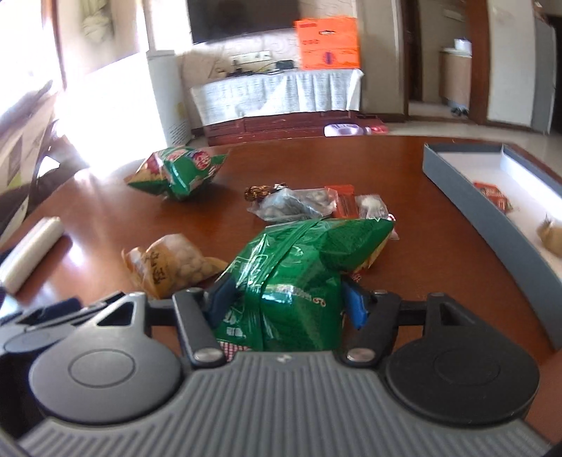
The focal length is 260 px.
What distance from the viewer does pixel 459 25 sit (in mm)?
2339

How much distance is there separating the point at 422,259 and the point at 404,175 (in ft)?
0.551

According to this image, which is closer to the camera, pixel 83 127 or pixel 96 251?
pixel 96 251

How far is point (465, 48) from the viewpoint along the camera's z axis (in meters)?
2.082

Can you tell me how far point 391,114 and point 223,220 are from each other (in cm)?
230.8

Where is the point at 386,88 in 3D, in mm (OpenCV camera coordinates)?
(894, -1129, 1997)

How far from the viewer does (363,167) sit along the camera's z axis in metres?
0.362

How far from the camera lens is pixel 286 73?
1643 millimetres

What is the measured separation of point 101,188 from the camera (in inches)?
17.24

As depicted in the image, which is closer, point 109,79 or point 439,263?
point 439,263

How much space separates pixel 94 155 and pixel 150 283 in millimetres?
2362

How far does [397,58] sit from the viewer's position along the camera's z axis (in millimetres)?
1820

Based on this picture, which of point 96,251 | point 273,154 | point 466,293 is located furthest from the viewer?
point 273,154

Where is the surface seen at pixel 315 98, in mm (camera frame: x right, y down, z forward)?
(215, -842, 1740)

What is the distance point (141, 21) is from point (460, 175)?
2.771 m

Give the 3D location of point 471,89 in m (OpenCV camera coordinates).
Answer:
(2.040, -1.388, 2.061)

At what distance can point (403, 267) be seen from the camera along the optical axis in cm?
19.7

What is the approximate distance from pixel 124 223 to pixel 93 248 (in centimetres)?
5.9

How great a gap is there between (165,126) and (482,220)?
6.659 ft

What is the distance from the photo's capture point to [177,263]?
201 millimetres

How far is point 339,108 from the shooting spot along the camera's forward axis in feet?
5.815

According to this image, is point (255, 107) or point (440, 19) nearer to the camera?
point (255, 107)

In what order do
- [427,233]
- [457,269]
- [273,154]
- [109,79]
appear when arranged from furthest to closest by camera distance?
[109,79], [273,154], [427,233], [457,269]
